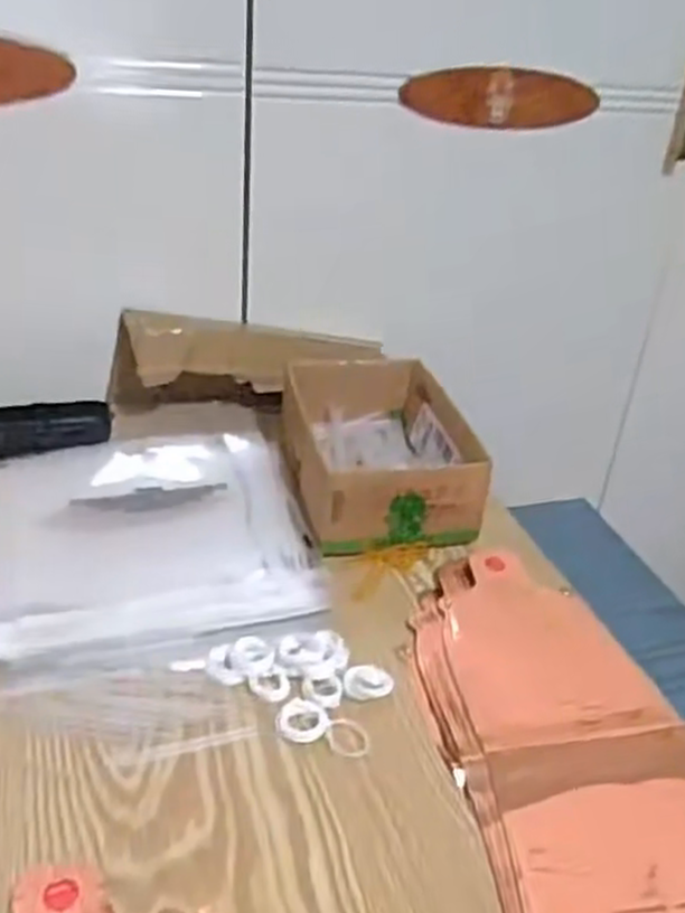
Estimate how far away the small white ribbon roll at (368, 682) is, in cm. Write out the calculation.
Edges: (342, 682), (394, 682)
Actual size ≈ 3.1 cm
Apparent size = 394 - 342 = 52 px
Focal length ≈ 880 px
Distance = focal length * actual size / apparent size = 880 * 3.1 / 52 = 52.5 cm
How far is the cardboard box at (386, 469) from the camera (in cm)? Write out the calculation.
Edges: (285, 457), (490, 457)
Actual size ≈ 16.2 cm
Apparent size = 490 - 285 = 205 px
Distance = focal length * actual size / apparent size = 880 * 16.2 / 205 = 69.5 cm
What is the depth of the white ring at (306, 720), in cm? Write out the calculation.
Edges: (276, 721), (330, 721)
Actual size ≈ 3.1 cm
Apparent size = 330 - 276 = 54 px
Distance = focal length * actual size / apparent size = 880 * 3.1 / 54 = 50.5 cm
